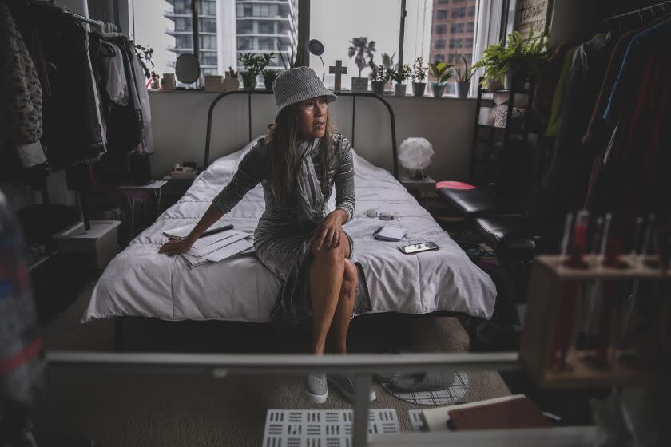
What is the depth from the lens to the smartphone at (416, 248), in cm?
199.7
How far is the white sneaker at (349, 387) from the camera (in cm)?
174.6
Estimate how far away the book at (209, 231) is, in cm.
211.5
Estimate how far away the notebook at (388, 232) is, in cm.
215.2
